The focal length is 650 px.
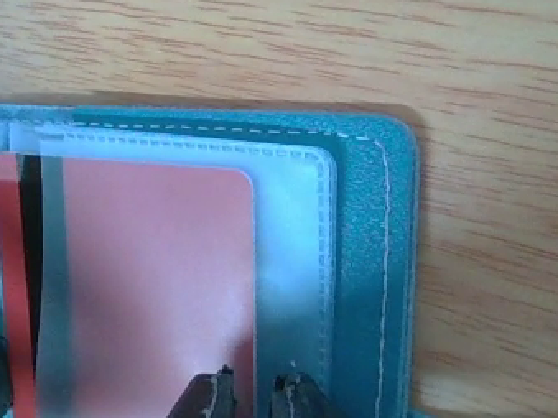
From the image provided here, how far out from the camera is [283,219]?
0.092 metres

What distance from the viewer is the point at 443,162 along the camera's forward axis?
8.5 centimetres

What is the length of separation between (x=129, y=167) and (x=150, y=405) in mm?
42

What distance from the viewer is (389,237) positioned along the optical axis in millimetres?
88

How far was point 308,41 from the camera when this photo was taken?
0.296 feet

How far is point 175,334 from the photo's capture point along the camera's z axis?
106mm

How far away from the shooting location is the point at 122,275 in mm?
108

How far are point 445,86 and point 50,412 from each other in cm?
9.3

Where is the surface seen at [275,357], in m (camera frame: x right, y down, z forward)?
(-0.001, 0.022, 0.097)

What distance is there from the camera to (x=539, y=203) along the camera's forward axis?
80 mm

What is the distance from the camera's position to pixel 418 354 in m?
0.092

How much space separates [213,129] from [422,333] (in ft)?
0.137

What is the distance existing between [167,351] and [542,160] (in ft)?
0.212

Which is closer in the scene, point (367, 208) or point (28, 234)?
point (367, 208)

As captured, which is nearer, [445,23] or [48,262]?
[445,23]

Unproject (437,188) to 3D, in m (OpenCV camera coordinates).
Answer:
(0.021, -0.003, 0.086)

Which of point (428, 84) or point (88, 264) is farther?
point (88, 264)

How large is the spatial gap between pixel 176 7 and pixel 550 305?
68 mm

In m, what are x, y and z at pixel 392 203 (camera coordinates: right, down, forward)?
(0.015, -0.001, 0.087)

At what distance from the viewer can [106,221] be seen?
0.350 feet
